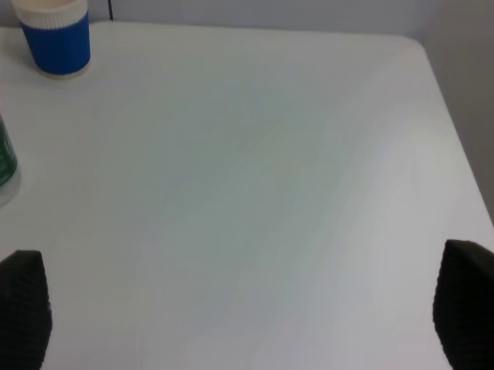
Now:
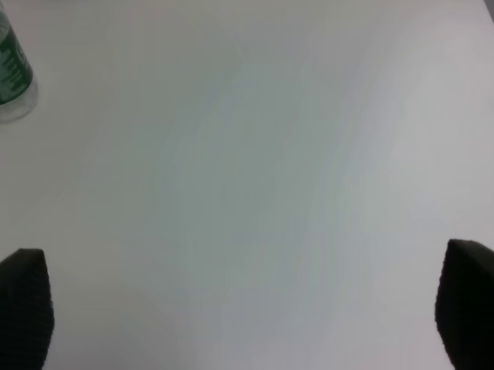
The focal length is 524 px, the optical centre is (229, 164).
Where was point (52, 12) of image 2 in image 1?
[43, 101]
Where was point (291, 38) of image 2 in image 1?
[273, 139]
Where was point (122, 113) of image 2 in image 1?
[104, 204]
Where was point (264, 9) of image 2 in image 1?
[247, 109]
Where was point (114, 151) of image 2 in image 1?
[93, 244]
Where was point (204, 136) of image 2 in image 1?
[184, 232]
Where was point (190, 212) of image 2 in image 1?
[166, 313]
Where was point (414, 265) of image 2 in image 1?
out of view
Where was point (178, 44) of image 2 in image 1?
[164, 139]
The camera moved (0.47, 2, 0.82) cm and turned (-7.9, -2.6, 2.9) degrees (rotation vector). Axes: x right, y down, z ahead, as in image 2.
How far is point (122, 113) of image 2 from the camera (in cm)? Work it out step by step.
In image 1: (104, 204)
Lens distortion: small
Without the rotation = (104, 204) rotated by (7.9, 2.6, -2.9) degrees = (129, 137)
Shift in y = 137 - 113 = 24 px
Pixels from centre = 137 - 164 = -27 px
Depth = (focal length * move down - pixels from centre * move ahead) / shift = (524 * 2 - (-27) * 0.82) / 24 = (1048 - (-22.14)) / 24 = 1070.14 / 24 = 44.6 cm
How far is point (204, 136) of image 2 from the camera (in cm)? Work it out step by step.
In image 1: (184, 232)
Lens distortion: small
Without the rotation = (184, 232) rotated by (7.9, 2.6, -2.9) degrees = (210, 161)
Shift in y = 161 - 136 = 25 px
Pixels from centre = 161 - 164 = -3 px
Depth = (focal length * move down - pixels from centre * move ahead) / shift = (524 * 2 - (-3) * 0.82) / 25 = (1048 - (-2.46)) / 25 = 1050.46 / 25 = 42.0 cm
